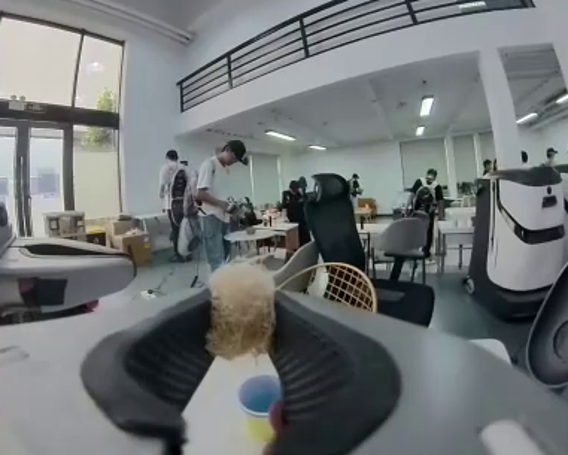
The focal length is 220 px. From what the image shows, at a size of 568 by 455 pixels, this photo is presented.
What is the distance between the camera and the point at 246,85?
121.71 inches

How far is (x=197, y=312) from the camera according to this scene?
0.285ft

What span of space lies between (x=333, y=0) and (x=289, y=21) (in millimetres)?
746

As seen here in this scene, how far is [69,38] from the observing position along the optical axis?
79.59 inches

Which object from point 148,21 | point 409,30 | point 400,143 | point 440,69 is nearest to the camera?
point 409,30

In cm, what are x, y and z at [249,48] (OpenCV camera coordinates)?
(-50.2, -304.8, 305.6)

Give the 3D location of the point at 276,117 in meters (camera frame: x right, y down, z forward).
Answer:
(-0.105, -2.208, 4.172)

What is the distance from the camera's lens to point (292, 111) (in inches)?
154.32

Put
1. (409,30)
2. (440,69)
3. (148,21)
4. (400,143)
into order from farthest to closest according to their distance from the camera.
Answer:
(400,143), (148,21), (440,69), (409,30)

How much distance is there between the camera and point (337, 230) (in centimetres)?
128.5

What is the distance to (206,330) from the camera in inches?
3.71

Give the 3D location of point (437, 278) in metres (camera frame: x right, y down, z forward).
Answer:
(1.733, 0.622, 2.405)

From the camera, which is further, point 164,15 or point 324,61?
point 164,15

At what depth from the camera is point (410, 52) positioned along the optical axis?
6.451 feet

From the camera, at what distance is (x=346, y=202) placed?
4.712ft

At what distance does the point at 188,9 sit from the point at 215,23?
0.81 m

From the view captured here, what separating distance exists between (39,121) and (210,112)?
3.06 m

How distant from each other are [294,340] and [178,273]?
10.467ft

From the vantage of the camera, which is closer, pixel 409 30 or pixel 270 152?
pixel 409 30

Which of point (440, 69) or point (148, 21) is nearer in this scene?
point (440, 69)

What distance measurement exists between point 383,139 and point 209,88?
173.35 inches

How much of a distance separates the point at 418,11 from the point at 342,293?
3.33 metres

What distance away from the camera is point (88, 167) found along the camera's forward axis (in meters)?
2.97
